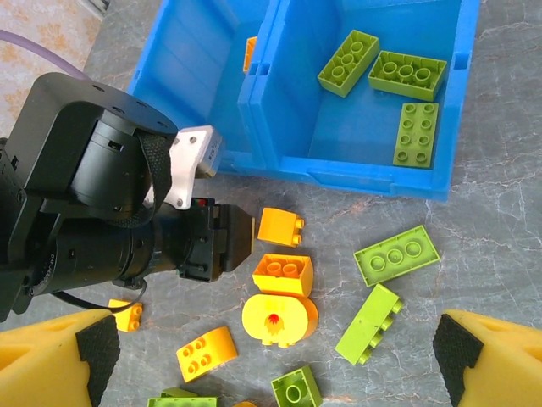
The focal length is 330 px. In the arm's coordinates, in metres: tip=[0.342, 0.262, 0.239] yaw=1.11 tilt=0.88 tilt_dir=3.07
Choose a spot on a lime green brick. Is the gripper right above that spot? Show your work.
Lime green brick: at (362, 337)
Going straight down, the gripper lands at: (380, 320)
Gap right in the picture ≈ -0.015 m
Gap up in the picture ≈ -0.012 m
Picture right, in the arm's axes = (cos(yaw), sin(yaw)) = (cos(1.11), sin(1.11)) = (0.445, 0.896)
Picture up, in the arm's axes = (-sin(yaw), cos(yaw)) = (-0.896, 0.445)
Move = gap right × picture right + gap up × picture up = -0.015 × (0.445, 0.896) + (-0.012) × (-0.896, 0.445) = (0.004, -0.019) m
Target = tip + move = (0.342, 0.262) + (0.004, -0.019) = (0.346, 0.243) m
Distance to move = √(0.004² + (-0.019)²) = 0.019 m
Lined up (within 0.02 m)? 0.019 < 0.02, so yes
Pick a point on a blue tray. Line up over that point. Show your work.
Blue tray: at (290, 131)
Going straight down, the gripper lands at: (380, 320)
Gap right in the picture ≈ -0.060 m
Gap up in the picture ≈ 0.169 m
Picture right, in the arm's axes = (cos(yaw), sin(yaw)) = (cos(1.11), sin(1.11)) = (0.445, 0.896)
Picture up, in the arm's axes = (-sin(yaw), cos(yaw)) = (-0.896, 0.445)
Move = gap right × picture right + gap up × picture up = -0.060 × (0.445, 0.896) + 0.169 × (-0.896, 0.445) = (-0.178, 0.021) m
Target = tip + move = (0.342, 0.262) + (-0.178, 0.021) = (0.164, 0.283) m
Distance to move = √((-0.178)² + 0.021²) = 0.179 m
Lined up to begin with (within 0.02 m)? 0.179 ≥ 0.02, so no
